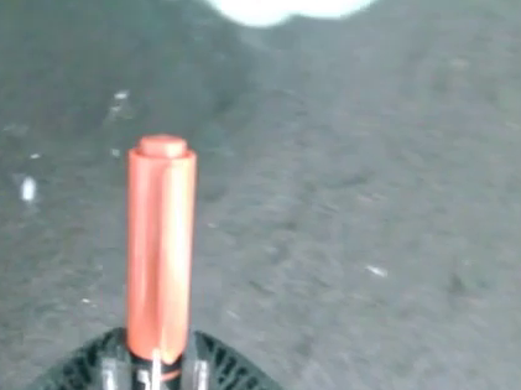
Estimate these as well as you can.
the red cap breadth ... 14 millimeters
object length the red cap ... 49 millimeters
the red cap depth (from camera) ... 119 millimeters
